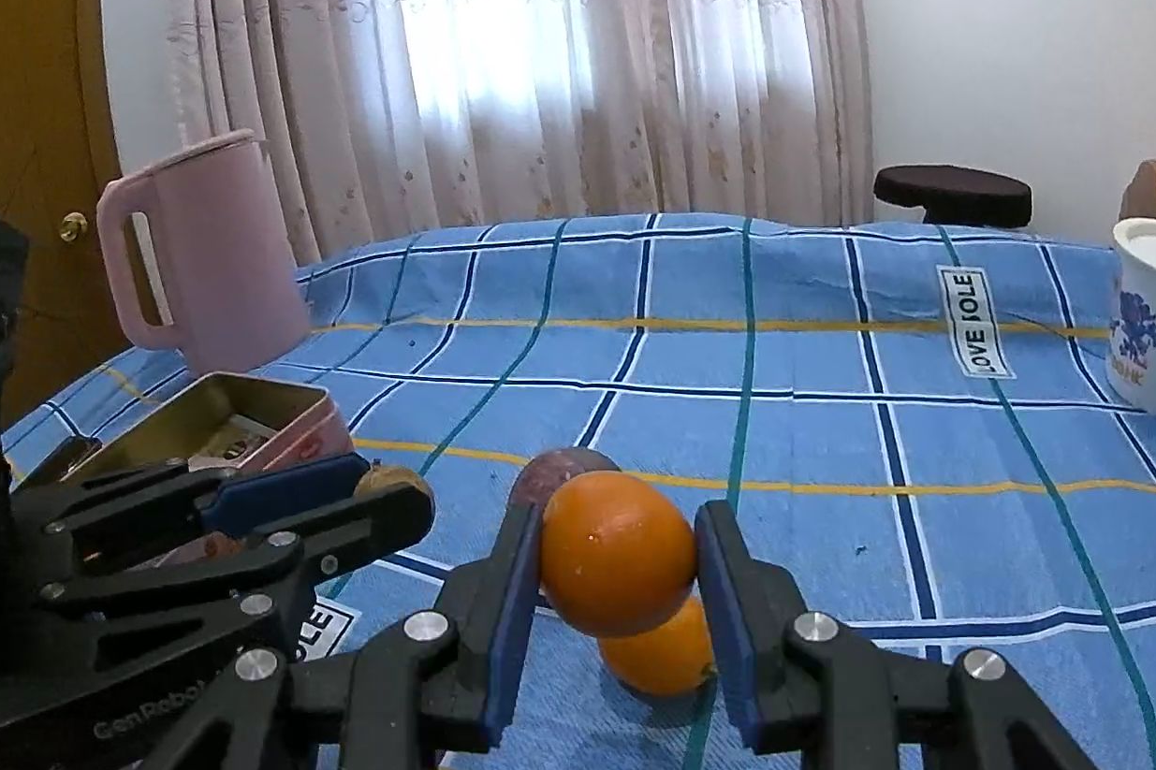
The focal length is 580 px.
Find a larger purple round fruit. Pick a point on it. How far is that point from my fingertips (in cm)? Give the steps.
Where the fingertips would meet: pixel (618, 526), depth: about 12.9 cm
Larger purple round fruit: pixel (548, 469), depth: about 20.6 cm
Ahead = object depth - fingertip depth = 20.6 - 12.9 = 7.7 cm
Right of the fingertips: about -2.5 cm
Down from the fingertips: about 0.0 cm
Straight-line distance = sqrt(ahead^2 + right^2 + down^2) = sqrt(7.7^2 + (-2.5)^2 + 0.0^2) = 8.1 cm
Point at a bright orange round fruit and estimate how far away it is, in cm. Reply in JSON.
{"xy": [615, 544], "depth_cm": 10.4}
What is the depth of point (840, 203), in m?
2.159
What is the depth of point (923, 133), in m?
2.041
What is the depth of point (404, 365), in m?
0.415
